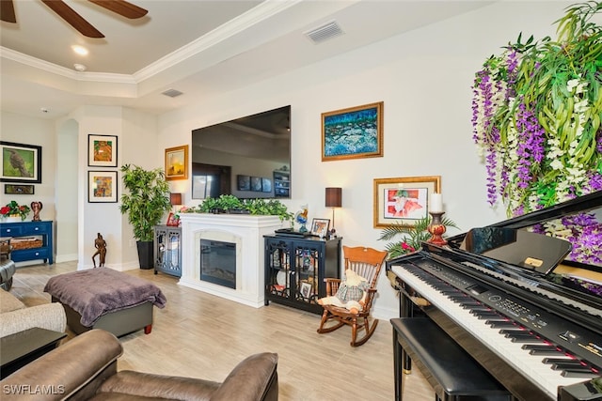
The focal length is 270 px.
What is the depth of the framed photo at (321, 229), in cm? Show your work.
Edge pixels: (320, 218), (320, 238)
Actual span ≈ 22.0 cm
Apparent span = 238 - 218 = 20 px
Depth = focal length * actual span / apparent span = 270 * 22.0 / 20 = 297.0 cm
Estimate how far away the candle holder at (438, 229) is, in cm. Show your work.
Edge pixels: (435, 212), (437, 245)
Actual span ≈ 24.2 cm
Apparent span = sqrt((437 - 435)^2 + (245 - 212)^2) = 33 px
Depth = focal length * actual span / apparent span = 270 * 24.2 / 33 = 198.0 cm
